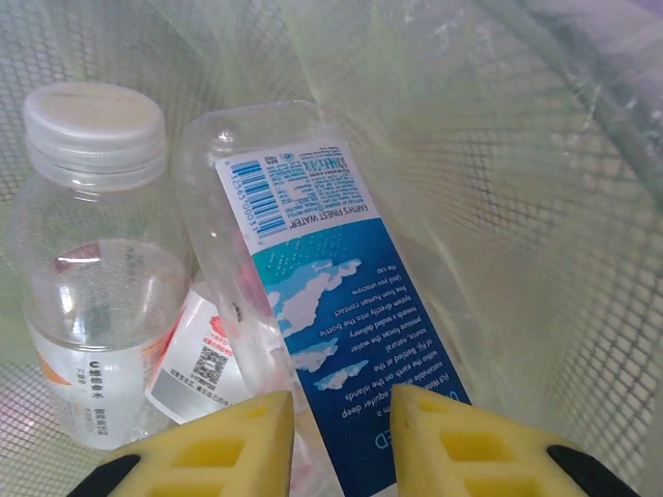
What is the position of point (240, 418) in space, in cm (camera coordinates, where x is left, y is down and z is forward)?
(1.8, 3.2, 7.5)

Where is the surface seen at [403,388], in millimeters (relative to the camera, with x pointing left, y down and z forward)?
(-15, 30, 87)

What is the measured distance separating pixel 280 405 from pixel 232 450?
0.013 m

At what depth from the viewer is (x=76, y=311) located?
14.9cm

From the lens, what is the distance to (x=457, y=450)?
71 mm

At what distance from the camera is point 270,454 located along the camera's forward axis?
0.067 metres

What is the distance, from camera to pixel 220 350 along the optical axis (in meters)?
0.152

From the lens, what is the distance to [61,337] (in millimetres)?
151

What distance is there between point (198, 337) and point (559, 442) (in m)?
0.127

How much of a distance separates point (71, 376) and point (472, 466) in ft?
0.529

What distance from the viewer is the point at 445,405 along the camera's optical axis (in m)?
0.078

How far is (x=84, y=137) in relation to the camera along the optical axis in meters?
0.127

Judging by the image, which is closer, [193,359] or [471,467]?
[471,467]

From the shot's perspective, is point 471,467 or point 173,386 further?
point 173,386

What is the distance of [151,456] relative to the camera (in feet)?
0.207

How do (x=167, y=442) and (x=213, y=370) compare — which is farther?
(x=213, y=370)

